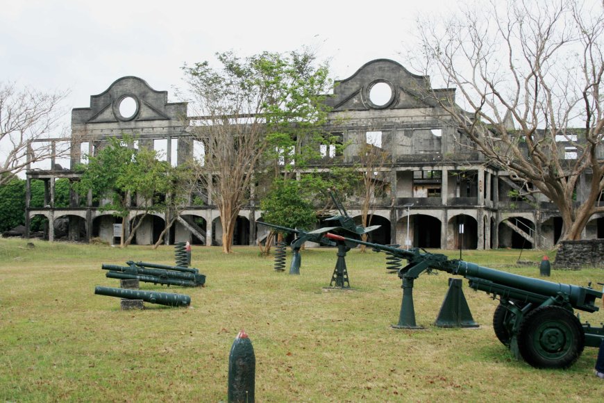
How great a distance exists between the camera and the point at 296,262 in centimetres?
2081

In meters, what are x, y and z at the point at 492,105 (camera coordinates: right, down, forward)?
(7.77, -3.92, 26.02)

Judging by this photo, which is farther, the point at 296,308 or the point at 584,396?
the point at 296,308

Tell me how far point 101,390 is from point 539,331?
5.15 metres

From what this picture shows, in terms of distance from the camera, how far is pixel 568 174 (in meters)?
26.1

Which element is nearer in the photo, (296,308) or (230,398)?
(230,398)

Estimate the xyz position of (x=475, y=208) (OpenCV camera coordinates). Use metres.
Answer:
(11.24, 0.47, 41.25)

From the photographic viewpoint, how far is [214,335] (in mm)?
9820

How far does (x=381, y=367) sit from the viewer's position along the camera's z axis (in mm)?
7922

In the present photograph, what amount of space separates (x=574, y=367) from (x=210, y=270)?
15.5 metres

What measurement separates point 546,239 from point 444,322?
123ft

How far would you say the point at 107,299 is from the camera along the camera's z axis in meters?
13.8

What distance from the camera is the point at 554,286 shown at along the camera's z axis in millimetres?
8164

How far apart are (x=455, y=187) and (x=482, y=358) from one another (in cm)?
3695

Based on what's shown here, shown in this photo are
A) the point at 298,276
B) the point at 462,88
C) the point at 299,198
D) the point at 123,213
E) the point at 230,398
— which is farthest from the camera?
the point at 123,213

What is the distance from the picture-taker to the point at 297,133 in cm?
3388

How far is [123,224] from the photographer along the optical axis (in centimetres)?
4594

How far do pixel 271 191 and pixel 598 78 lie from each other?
16.4 metres

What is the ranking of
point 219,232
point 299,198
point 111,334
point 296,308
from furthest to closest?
1. point 219,232
2. point 299,198
3. point 296,308
4. point 111,334

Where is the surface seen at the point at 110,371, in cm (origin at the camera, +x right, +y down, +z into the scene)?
(-225, 199, 748)

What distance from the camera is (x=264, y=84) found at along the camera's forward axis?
32000 millimetres

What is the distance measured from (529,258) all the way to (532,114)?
308 inches

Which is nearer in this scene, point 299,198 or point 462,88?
point 462,88
